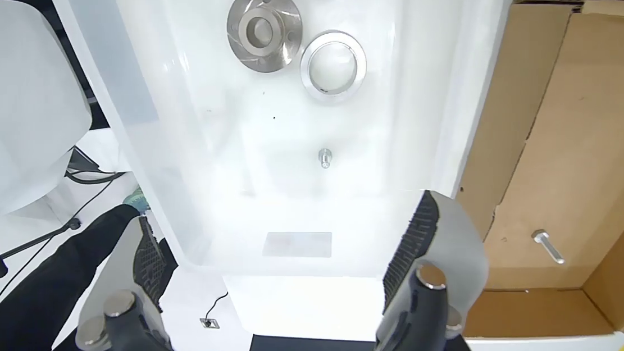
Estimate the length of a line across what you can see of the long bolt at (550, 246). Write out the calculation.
Actual size ≈ 3.9 cm
Endpoints: (534, 230), (564, 260)
Size in the image = √((564 − 534)² + (260 − 230)²) = 42 px
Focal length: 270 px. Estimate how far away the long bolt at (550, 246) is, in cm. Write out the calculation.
Distance = focal length × actual size ÷ size in the image = 270 × 3.9 ÷ 42 = 25.1 cm
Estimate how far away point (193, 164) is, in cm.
28.0
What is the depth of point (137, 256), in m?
0.096
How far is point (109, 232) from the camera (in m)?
0.946
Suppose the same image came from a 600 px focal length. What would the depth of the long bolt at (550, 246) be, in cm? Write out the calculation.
Distance = focal length × actual size ÷ size in the image = 600 × 3.9 ÷ 42 = 55.7 cm
